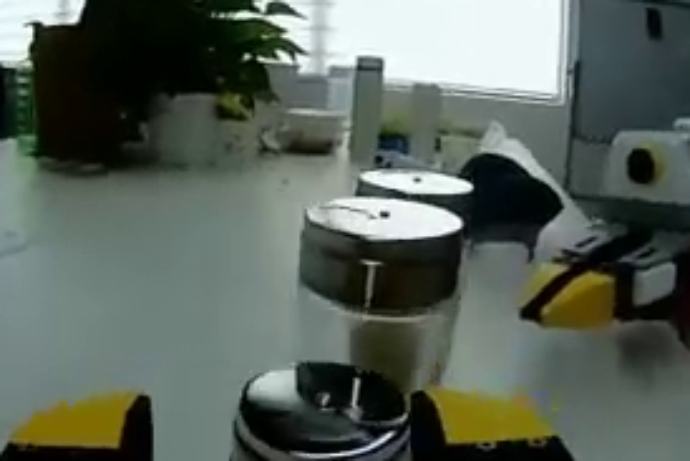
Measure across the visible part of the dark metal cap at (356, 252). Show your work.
Physical span ≈ 5.1 cm
Endpoints: (300, 248), (458, 261)
Span in pixels = √((458 − 300)² + (261 − 248)²) = 159 px
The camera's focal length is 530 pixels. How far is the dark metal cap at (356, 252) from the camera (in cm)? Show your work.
Depth = focal length × physical span / span in pixels = 530 × 5.1 / 159 = 17.0 cm
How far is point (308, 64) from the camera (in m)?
2.593
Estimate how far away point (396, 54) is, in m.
2.415
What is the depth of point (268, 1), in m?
0.942
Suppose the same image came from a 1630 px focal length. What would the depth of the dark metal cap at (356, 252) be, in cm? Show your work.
Depth = focal length × physical span / span in pixels = 1630 × 5.1 / 159 = 52.3 cm
